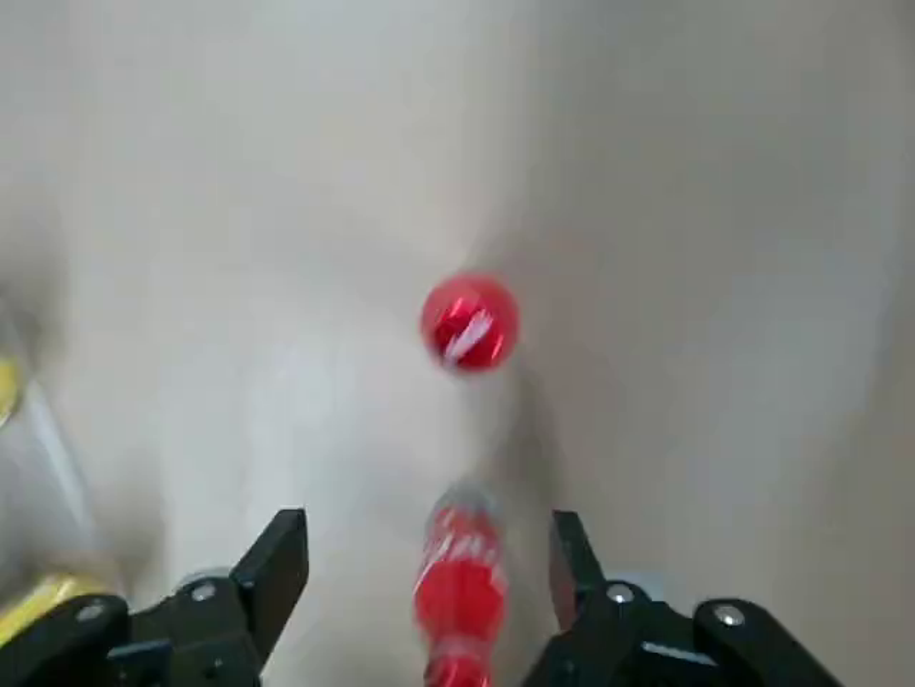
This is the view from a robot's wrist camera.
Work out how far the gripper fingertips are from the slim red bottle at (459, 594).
12.7cm
